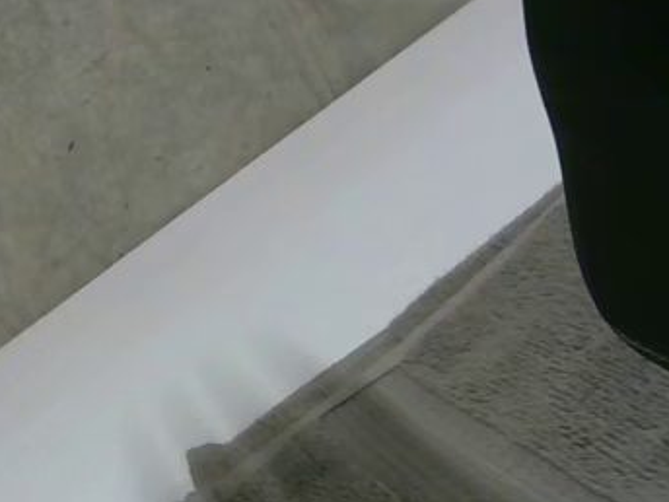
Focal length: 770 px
Of the spot at (187,333) and the spot at (94,96), which lies nearer to the camera?
It's the spot at (187,333).
Tell me the distance between the camera and the spot at (111,39). A rough figure will do.
The depth is 58 centimeters.
i need the depth for the spot at (78,450)
A rough figure will do.
Depth: 39 centimeters.
What is the distance between the camera and the spot at (123,390)? A rough figure will do.
Roughly 42 centimeters.
Estimate how far from the lens the spot at (401,193) is. A rough figure will do.
44 centimeters, roughly.
